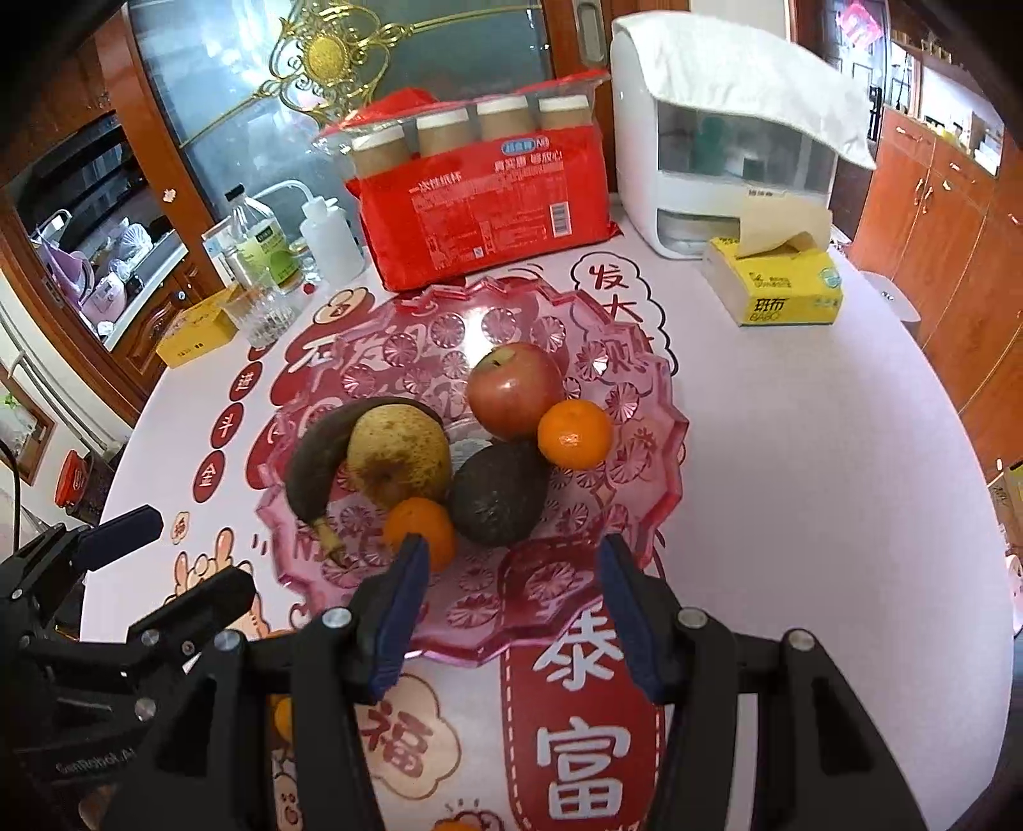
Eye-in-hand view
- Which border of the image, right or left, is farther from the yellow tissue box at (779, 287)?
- left
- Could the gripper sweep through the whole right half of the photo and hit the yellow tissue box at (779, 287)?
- yes
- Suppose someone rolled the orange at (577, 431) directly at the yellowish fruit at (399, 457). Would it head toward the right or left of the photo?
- left
